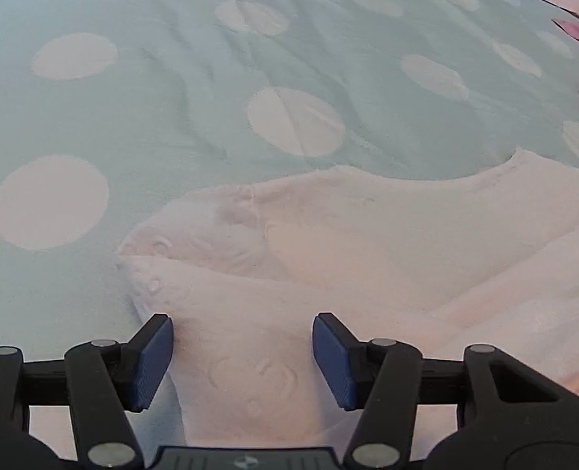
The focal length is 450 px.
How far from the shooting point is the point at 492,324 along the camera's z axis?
0.699ft

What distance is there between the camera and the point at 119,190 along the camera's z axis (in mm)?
249

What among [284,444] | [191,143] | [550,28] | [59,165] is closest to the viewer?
[284,444]

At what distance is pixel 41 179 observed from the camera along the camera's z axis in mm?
240

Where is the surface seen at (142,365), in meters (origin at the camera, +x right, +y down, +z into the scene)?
(-0.035, 0.032, 0.100)

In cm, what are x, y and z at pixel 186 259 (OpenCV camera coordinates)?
(-4.4, 1.1, 19.2)

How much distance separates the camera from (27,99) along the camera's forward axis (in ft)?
0.897

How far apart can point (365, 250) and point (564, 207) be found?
0.201 meters

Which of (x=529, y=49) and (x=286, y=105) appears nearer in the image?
(x=286, y=105)

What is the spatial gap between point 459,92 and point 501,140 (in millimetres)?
64

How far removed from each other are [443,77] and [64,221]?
35.8 cm

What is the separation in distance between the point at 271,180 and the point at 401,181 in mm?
91

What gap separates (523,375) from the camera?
84 millimetres

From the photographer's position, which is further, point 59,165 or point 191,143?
point 191,143

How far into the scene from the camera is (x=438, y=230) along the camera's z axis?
0.287m

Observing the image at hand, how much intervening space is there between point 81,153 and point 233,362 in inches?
6.91

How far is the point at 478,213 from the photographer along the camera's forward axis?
0.306 meters

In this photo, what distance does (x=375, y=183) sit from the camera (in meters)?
0.294

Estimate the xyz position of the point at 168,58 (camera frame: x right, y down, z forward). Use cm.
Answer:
(-9.5, -14.1, 32.9)

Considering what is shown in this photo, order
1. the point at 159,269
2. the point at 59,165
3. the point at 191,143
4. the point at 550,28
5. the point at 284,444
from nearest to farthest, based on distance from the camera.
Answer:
1. the point at 284,444
2. the point at 159,269
3. the point at 59,165
4. the point at 191,143
5. the point at 550,28

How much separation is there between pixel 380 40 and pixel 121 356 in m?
0.411

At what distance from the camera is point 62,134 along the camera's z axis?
0.862 ft

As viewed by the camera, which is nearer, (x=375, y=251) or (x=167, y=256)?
(x=167, y=256)
